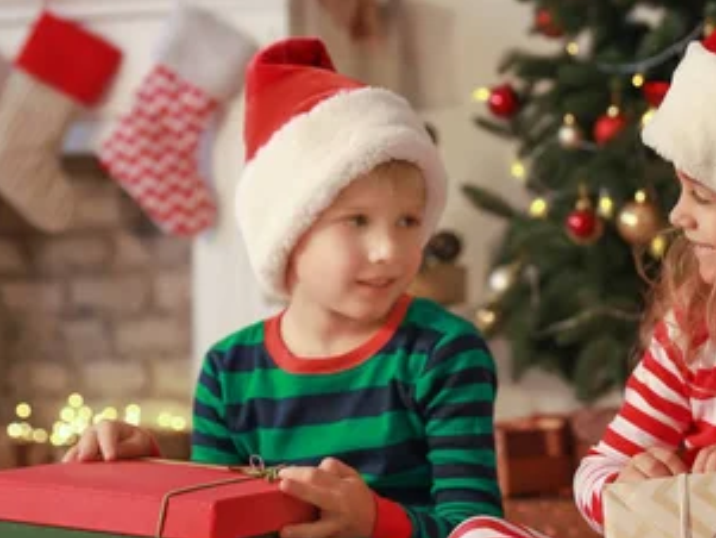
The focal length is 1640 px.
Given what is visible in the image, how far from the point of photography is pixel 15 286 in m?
3.85

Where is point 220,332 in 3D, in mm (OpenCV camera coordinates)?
(-280, 129, 3387)

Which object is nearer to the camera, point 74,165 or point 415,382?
point 415,382

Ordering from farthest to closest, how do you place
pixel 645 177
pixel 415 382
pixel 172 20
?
pixel 172 20
pixel 645 177
pixel 415 382

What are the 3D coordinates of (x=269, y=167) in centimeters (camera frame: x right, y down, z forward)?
(-9, -10, 173)

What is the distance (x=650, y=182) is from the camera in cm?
268

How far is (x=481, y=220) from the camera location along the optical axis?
3.44 m

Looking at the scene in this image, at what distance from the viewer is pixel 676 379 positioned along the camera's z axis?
1.54 meters

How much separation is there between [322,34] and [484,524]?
2.11 m

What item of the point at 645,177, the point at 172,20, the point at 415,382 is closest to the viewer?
the point at 415,382

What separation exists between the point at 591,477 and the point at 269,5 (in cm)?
199

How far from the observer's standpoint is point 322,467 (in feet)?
4.89

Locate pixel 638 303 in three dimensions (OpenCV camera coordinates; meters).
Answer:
(0.48, 0.06, 2.81)

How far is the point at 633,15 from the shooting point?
3.29 metres

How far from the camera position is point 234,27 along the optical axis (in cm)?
335

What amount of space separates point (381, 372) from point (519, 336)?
1385 mm

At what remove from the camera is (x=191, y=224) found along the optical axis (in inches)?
133

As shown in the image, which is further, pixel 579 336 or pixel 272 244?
pixel 579 336

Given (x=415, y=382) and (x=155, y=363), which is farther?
(x=155, y=363)

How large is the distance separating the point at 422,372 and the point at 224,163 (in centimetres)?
180

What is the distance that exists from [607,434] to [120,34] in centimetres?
212

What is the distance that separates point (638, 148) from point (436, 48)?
3.01 ft

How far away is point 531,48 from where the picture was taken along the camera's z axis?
11.2ft
